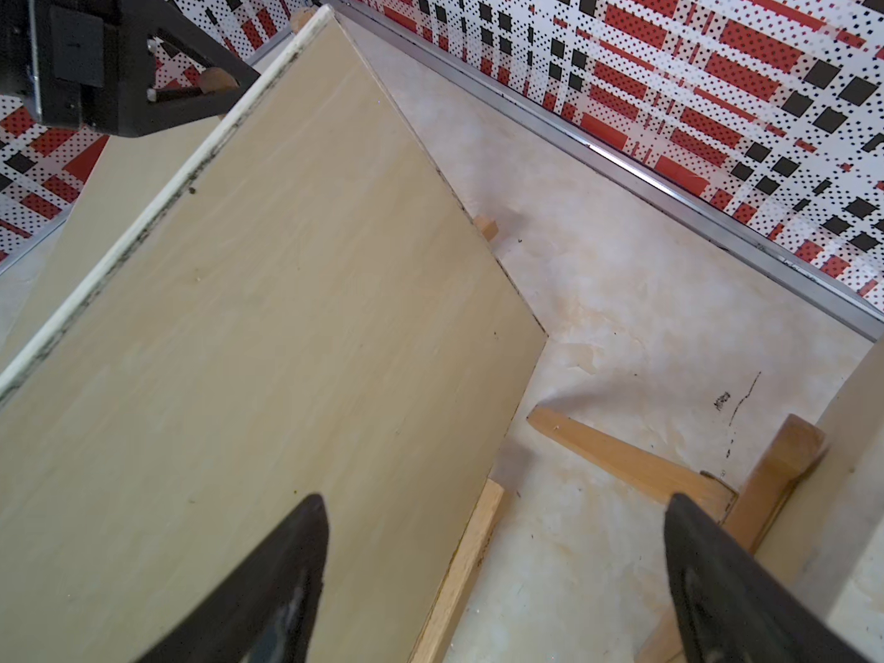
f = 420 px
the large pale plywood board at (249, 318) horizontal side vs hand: left
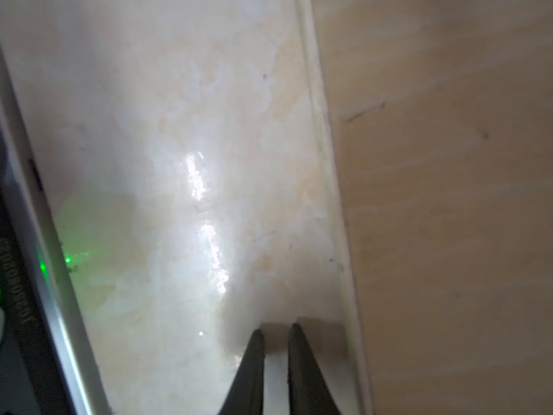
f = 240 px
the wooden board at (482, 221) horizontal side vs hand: right
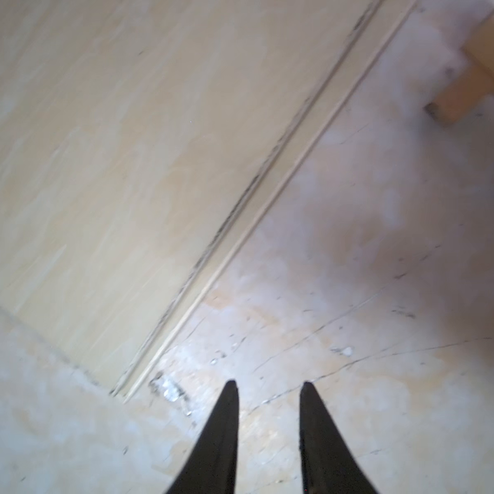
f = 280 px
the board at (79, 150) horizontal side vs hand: left
